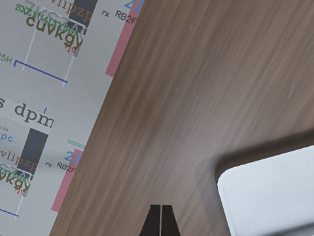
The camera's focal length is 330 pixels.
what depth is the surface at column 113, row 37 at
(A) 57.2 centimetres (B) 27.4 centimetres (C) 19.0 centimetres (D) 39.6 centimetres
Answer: C
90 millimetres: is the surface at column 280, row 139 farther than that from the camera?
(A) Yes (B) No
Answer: A
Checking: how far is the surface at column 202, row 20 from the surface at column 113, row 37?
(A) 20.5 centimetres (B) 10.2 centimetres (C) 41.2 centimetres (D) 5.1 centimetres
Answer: D
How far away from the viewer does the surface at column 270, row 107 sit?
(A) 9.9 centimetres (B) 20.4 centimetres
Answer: B
